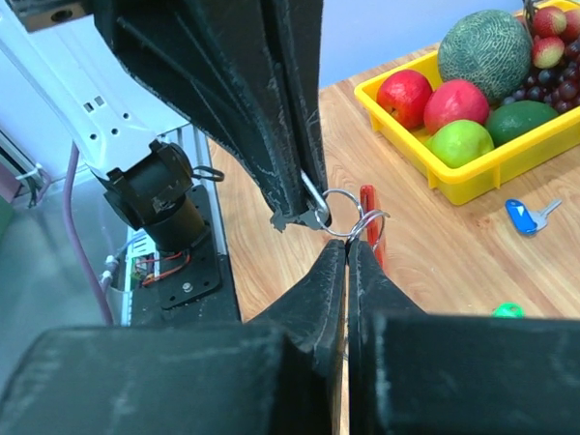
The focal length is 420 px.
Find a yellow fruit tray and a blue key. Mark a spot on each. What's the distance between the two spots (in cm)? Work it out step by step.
Yellow fruit tray: pixel (464, 183), depth: about 44.2 cm
Blue key: pixel (518, 212), depth: about 43.4 cm
Gap in the image plane: about 6.3 cm
Depth gap = 44.2 - 43.4 = 0.8 cm
Total distance = sqrt(gap in the image plane^2 + depth gap^2) = sqrt(6.3^2 + 0.8^2) = 6.4 cm
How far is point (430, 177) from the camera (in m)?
0.47
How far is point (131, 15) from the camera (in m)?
0.12
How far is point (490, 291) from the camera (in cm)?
38.8
